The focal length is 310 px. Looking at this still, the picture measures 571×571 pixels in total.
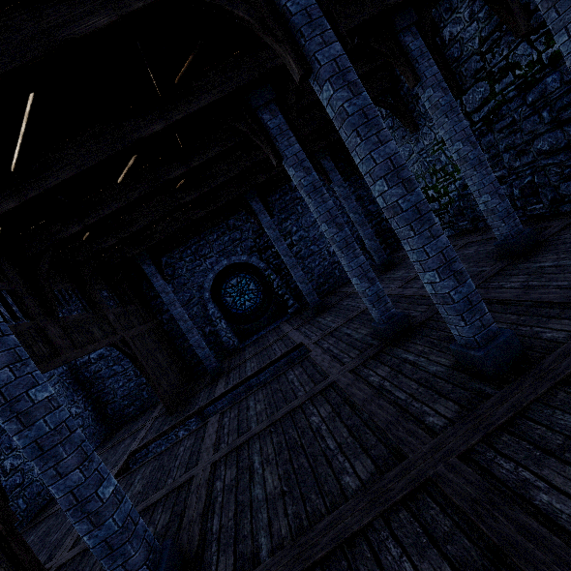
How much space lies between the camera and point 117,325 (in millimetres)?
9615

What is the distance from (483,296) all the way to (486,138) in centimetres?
544

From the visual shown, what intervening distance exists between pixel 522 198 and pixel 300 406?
7885 millimetres

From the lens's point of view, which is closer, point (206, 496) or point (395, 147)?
point (395, 147)

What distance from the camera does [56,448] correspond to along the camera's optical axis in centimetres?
302

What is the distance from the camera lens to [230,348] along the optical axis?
1418 cm

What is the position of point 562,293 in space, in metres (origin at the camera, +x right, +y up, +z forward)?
(3.89, -0.12, 4.41)

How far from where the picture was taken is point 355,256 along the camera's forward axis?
602cm

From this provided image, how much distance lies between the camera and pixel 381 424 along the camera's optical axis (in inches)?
156

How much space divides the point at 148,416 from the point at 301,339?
717cm

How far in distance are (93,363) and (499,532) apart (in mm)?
15282

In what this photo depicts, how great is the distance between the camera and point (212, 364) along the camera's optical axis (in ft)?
38.1

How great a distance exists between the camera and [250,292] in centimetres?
1571

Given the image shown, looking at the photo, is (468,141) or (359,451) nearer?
(359,451)

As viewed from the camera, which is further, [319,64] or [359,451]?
[359,451]

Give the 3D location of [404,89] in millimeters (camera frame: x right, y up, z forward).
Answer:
(3854, 6379, 10212)

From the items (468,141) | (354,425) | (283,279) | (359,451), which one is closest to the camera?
(359,451)

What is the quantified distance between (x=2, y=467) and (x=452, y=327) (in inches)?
465

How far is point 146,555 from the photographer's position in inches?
126

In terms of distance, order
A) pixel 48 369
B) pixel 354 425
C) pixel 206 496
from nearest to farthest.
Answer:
pixel 354 425
pixel 206 496
pixel 48 369

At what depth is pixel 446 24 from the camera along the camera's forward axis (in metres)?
7.95

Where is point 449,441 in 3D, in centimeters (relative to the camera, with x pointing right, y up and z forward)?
(166, -158, 314)

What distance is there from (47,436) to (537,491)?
4.29 meters
